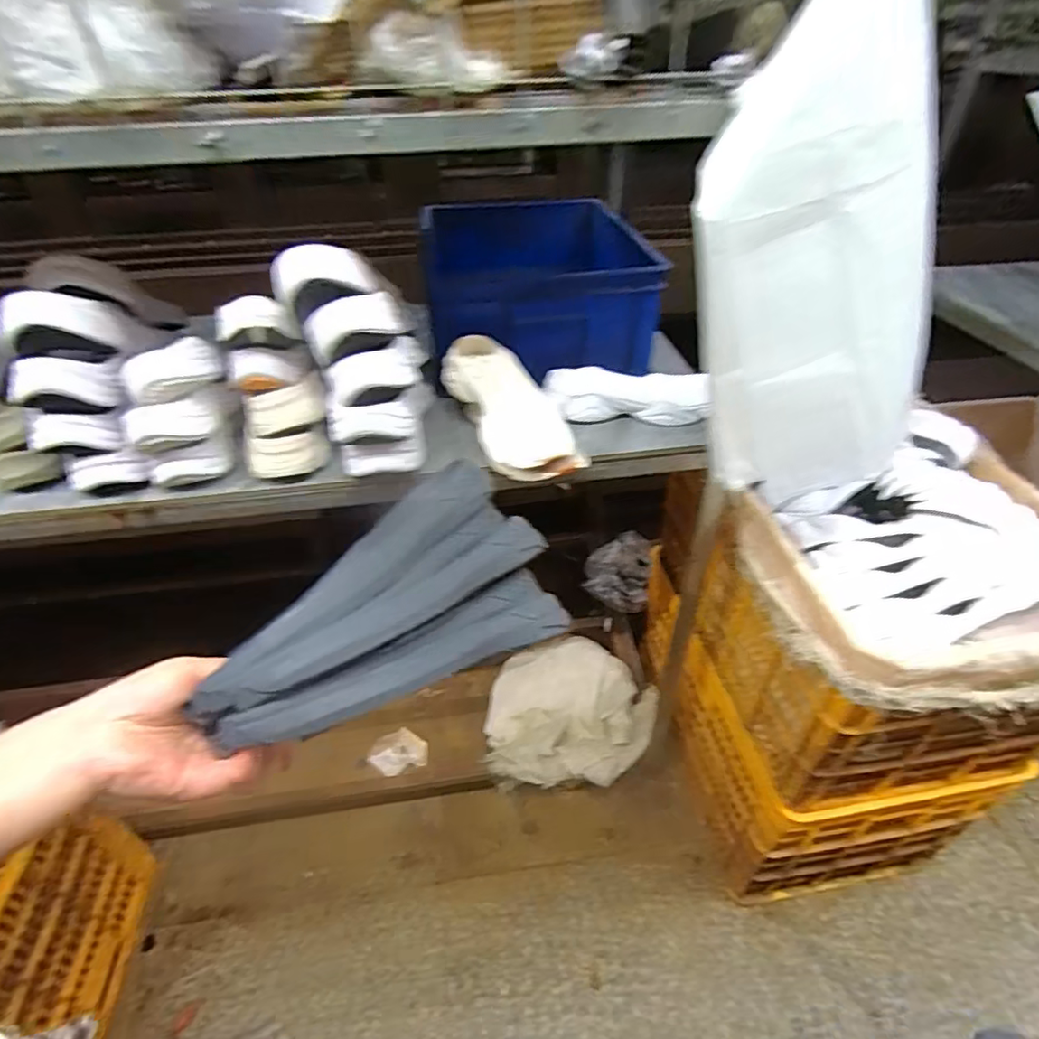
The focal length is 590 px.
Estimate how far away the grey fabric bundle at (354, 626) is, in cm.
41.6
